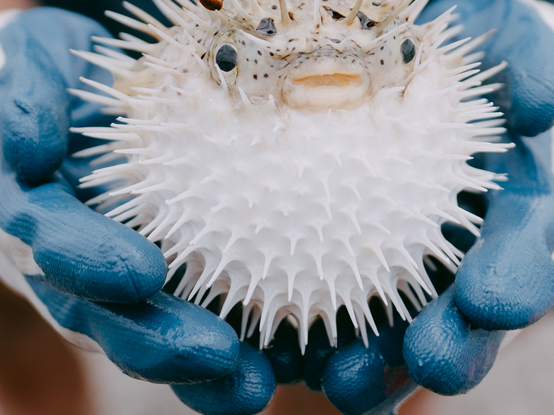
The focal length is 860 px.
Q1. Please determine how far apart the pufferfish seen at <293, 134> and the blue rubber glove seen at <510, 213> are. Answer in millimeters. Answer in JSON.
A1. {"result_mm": 88}

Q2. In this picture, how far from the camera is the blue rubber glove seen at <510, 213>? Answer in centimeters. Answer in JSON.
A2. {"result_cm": 28.0}

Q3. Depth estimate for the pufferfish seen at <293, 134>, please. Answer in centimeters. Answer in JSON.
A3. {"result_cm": 23.6}

